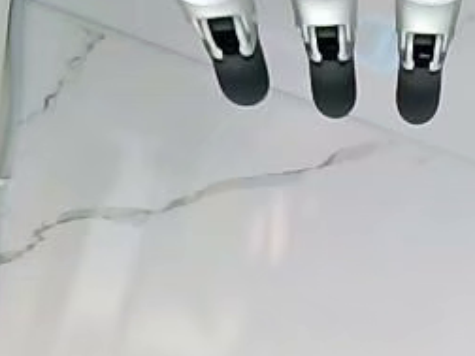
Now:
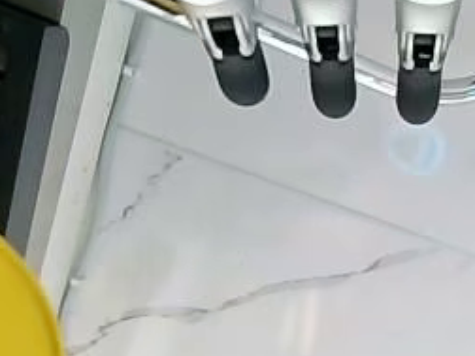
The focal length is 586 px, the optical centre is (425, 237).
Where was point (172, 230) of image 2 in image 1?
[103, 122]
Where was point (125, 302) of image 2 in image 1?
[59, 203]
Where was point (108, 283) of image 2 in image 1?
[37, 182]
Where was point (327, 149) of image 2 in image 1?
[272, 28]
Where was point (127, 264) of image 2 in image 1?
[56, 161]
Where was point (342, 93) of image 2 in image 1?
on the gripper
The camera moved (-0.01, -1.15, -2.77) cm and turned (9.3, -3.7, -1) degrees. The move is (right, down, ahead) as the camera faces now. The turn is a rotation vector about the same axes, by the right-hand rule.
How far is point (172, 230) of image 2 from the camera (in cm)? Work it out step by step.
Match in image 1: (103, 122)
Lens distortion: too large to triangulate
Depth: about 55.2 cm
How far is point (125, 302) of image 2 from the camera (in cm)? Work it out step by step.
Match in image 1: (59, 203)
Lens distortion: too large to triangulate
Depth: about 57.5 cm
